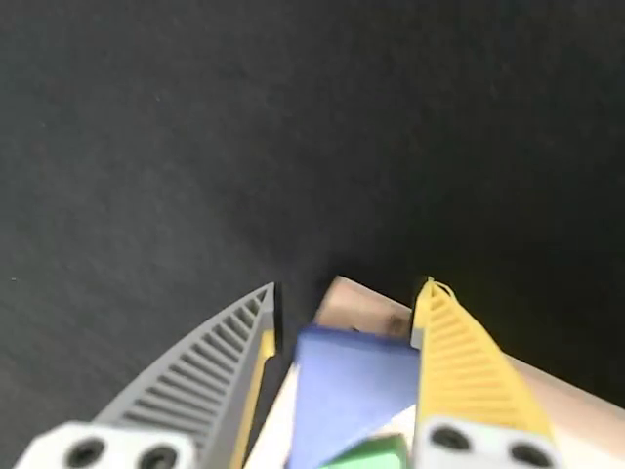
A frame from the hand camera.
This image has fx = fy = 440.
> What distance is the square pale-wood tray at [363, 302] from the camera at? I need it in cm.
11.6
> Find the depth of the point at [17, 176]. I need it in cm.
13.1
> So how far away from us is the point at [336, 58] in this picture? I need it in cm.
10.8
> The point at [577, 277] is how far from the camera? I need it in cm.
10.7
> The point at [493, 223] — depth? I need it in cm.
10.8
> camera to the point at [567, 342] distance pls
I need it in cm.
11.0
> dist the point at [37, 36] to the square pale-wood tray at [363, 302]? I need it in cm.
11.5
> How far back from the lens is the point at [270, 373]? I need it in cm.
12.7
